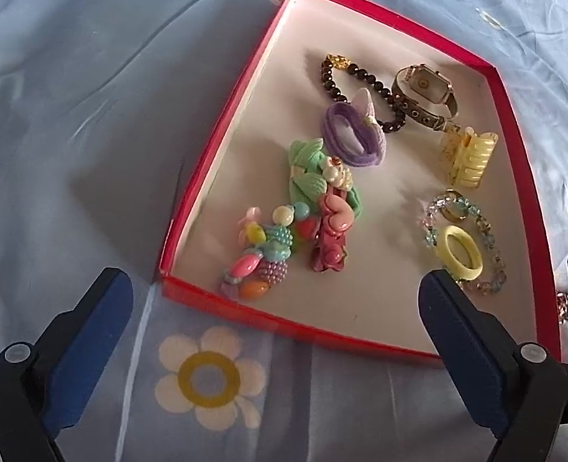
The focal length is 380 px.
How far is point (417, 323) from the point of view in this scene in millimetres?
185

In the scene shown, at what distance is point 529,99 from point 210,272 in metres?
0.371

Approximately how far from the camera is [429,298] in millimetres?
101

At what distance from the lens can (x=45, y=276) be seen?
0.153 meters

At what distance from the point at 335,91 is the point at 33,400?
242 millimetres

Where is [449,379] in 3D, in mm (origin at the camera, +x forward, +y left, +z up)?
(171, -83, -78)

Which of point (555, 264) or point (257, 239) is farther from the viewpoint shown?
point (555, 264)

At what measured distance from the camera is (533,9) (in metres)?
0.430

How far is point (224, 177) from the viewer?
193 mm

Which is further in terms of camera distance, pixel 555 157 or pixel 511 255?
pixel 555 157

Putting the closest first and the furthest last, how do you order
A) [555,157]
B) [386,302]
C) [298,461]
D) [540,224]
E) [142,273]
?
[298,461] < [142,273] < [386,302] < [540,224] < [555,157]

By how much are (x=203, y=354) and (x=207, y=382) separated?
1.2cm

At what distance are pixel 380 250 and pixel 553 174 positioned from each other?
0.225m

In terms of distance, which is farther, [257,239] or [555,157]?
[555,157]

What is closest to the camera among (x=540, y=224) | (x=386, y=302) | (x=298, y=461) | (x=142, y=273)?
(x=298, y=461)

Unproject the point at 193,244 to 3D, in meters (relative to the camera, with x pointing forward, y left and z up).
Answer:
(0.171, 0.041, -0.006)

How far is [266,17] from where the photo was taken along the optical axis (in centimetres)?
26.9

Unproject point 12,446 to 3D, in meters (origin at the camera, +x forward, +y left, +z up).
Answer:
(0.046, 0.045, -0.040)

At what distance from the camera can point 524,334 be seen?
19.2 centimetres

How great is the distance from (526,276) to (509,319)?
0.033m

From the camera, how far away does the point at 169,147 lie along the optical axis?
18.9 centimetres

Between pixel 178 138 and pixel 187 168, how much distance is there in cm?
1.9

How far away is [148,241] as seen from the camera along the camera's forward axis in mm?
169
